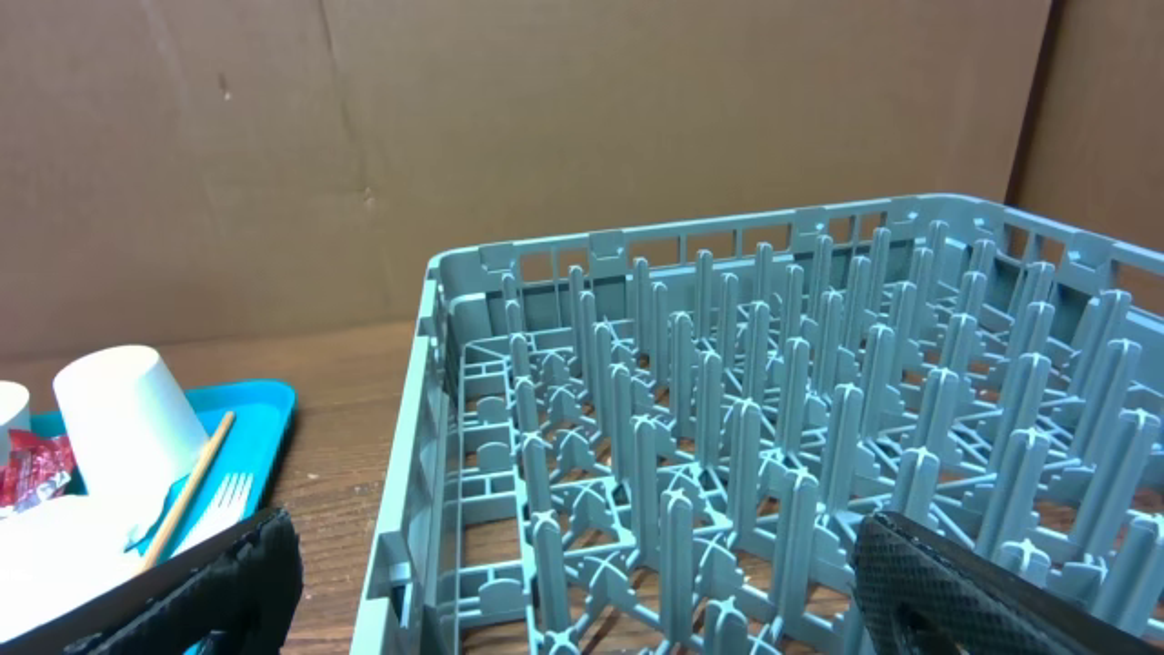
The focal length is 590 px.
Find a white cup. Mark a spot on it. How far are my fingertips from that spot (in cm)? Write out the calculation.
Where the fingertips would meet: pixel (575, 542), depth ≈ 9.5 cm
White cup: pixel (135, 430), depth ≈ 38.2 cm
Forward = object depth − fingertip depth = 38.2 − 9.5 = 28.7 cm
Right of the fingertips ≈ -28.8 cm
Down from the fingertips ≈ 3.4 cm
Distance = √(forward² + right² + down²) = √(28.7² + (-28.8)² + 3.4²) = 40.8 cm
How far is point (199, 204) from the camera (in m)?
0.564
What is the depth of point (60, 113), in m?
0.518
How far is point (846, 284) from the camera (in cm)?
54.1
